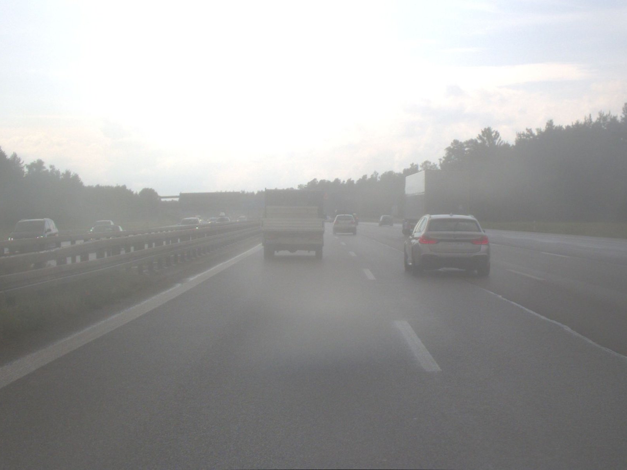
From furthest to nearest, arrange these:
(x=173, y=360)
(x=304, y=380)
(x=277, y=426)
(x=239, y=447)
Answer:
(x=173, y=360) → (x=304, y=380) → (x=277, y=426) → (x=239, y=447)

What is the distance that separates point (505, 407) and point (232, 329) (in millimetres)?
7528

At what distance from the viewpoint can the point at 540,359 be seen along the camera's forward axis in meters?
13.5

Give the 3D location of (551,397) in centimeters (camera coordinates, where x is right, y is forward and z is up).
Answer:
(193, 1089, -131)

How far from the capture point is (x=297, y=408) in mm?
10046

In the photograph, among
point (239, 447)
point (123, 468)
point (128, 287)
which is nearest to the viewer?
point (123, 468)

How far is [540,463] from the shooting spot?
7984 millimetres

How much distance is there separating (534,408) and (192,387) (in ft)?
9.67

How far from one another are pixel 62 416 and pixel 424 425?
2.69 meters

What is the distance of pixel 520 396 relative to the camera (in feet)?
35.6

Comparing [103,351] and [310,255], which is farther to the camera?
[310,255]

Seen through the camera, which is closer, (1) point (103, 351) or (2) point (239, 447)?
(2) point (239, 447)

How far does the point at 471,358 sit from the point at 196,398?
12.8 feet

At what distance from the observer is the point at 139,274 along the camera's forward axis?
27012mm

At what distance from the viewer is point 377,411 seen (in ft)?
33.3

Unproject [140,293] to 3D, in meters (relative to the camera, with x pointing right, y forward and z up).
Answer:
(-3.08, 23.96, -1.03)

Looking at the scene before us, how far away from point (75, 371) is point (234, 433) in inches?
146

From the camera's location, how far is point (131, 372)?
12.4 meters

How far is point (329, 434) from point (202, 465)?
1.40 metres

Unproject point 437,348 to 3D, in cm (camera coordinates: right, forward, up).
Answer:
(136, 1473, -124)

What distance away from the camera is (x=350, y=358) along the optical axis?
14.0 m

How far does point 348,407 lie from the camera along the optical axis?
412 inches

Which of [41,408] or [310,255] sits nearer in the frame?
[41,408]
